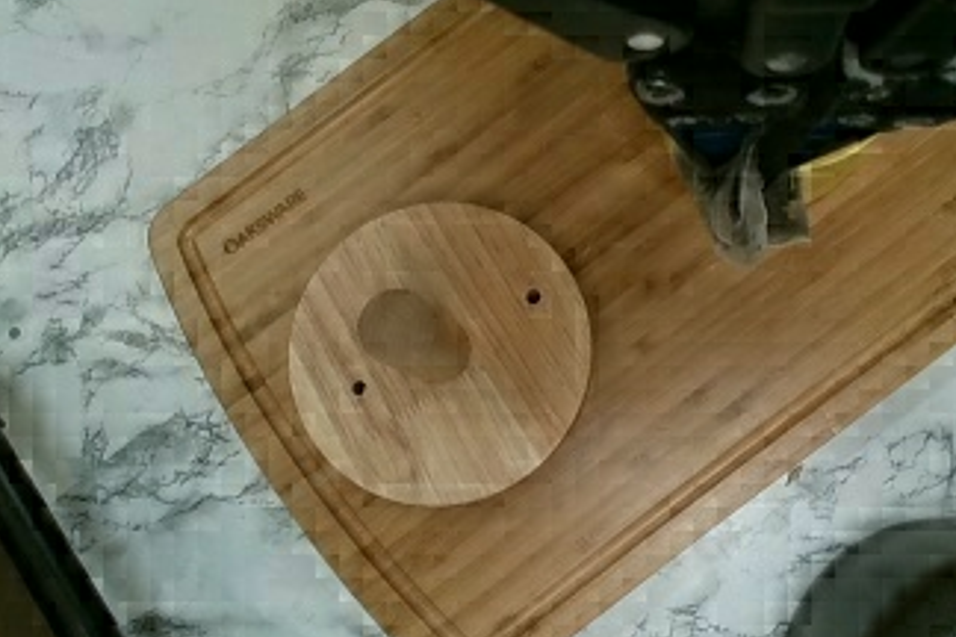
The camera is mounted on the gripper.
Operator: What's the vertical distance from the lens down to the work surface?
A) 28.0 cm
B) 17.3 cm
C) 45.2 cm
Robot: C)
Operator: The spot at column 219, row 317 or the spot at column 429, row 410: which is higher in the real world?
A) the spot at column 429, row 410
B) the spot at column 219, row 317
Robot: A)
